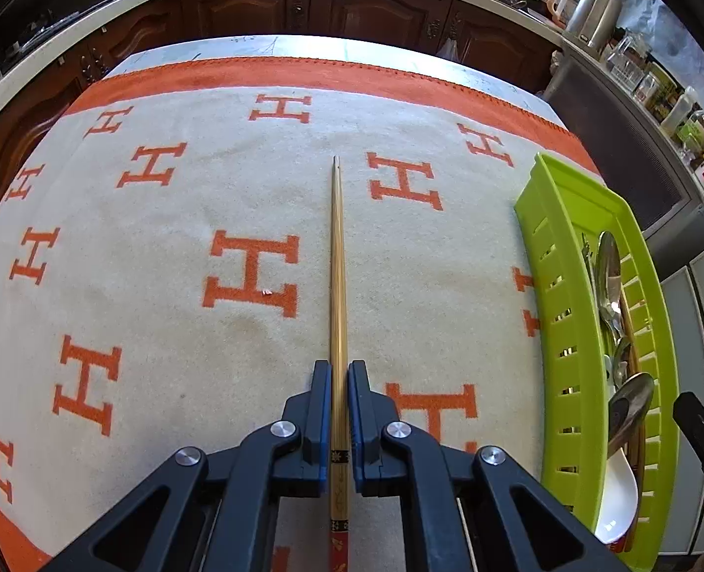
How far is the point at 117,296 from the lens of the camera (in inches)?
4.95

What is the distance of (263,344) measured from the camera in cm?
13.0

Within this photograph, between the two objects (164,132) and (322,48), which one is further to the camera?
(322,48)

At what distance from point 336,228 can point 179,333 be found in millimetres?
96

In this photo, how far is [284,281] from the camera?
14.5 cm

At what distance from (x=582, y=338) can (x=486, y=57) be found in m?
0.93

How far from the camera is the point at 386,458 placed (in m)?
0.08

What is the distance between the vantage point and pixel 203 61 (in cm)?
24.4

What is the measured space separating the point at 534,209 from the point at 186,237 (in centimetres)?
21.4

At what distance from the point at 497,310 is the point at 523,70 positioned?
967 mm

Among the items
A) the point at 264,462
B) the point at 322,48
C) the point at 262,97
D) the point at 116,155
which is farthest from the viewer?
the point at 322,48

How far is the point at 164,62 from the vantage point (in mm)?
249

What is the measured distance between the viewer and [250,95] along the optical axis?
0.699 feet

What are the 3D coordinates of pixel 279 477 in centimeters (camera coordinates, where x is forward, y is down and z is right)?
(6.6, 5.0, -1.8)

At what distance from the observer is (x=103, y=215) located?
0.14 metres

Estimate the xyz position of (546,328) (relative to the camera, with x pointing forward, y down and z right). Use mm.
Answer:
(151, 24, 115)

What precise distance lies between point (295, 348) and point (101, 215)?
0.16 m

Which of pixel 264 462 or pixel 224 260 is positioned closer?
pixel 264 462

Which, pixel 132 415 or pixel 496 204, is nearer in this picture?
pixel 132 415

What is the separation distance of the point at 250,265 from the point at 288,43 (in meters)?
0.33

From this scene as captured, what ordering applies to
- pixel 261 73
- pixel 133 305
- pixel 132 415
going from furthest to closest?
pixel 261 73, pixel 133 305, pixel 132 415

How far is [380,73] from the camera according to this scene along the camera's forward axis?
0.854 feet

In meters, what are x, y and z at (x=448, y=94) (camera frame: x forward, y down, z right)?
(0.261, -0.199, 0.103)
